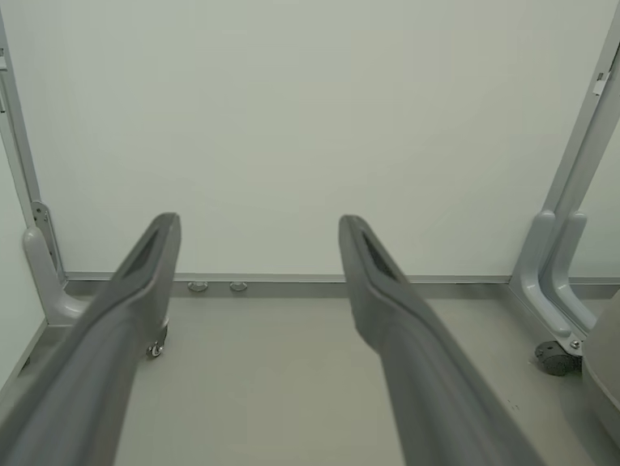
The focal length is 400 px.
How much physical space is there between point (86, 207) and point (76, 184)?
1.79 inches

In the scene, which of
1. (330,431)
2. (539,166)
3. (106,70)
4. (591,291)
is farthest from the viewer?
(591,291)

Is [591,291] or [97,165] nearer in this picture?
[97,165]

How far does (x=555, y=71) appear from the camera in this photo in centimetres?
67.7

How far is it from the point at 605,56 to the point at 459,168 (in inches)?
10.99

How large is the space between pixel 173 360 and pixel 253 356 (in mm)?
141

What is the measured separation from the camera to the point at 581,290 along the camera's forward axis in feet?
3.01

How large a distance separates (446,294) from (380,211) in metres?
0.29

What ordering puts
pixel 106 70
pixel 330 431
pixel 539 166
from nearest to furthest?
pixel 106 70 < pixel 330 431 < pixel 539 166

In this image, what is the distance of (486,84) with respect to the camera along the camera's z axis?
66.7 cm

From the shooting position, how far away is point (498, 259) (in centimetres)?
86.9

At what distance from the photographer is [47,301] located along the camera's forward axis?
0.59 m

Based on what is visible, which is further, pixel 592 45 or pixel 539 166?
pixel 539 166

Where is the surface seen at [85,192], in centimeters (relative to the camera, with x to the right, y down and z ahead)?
(-38.7, -6.9, 63.9)

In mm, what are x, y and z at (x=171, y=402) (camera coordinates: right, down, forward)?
(-217, 268, 617)

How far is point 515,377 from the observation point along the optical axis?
0.76m

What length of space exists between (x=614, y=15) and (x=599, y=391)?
564 millimetres

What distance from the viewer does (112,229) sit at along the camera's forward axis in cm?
68.7

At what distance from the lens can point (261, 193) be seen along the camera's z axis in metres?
0.70

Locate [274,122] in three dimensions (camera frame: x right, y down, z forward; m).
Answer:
(-0.057, -0.178, 0.637)

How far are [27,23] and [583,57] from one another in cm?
85.3

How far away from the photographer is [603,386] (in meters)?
0.62

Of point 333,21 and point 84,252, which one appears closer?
point 333,21
